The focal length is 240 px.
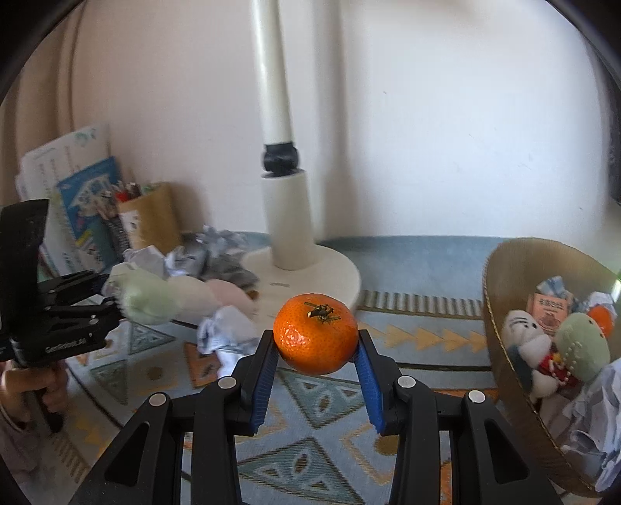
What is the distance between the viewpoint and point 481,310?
0.201 m

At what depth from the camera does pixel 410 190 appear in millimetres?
257

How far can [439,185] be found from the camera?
0.242m

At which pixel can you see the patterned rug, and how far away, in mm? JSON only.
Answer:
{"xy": [311, 451], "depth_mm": 121}

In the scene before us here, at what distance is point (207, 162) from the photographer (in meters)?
0.303

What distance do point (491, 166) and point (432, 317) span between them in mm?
197

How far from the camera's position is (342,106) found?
0.732 ft

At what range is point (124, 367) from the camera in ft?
0.567

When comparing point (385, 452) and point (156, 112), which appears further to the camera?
point (156, 112)

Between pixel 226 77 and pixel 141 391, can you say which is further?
pixel 226 77

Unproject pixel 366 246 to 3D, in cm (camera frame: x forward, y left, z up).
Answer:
(30.7, -7.1, 3.8)

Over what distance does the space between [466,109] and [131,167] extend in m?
0.557

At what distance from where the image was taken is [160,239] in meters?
0.314

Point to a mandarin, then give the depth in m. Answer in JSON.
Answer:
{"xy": [315, 333], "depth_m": 0.102}

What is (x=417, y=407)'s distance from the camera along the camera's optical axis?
0.205ft

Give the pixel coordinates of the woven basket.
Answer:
(501,311)

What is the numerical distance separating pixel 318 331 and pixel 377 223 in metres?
0.225

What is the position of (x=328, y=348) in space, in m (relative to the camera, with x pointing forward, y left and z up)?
(0.101, -0.007, -0.032)

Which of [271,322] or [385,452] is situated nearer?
[385,452]

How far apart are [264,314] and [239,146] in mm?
227
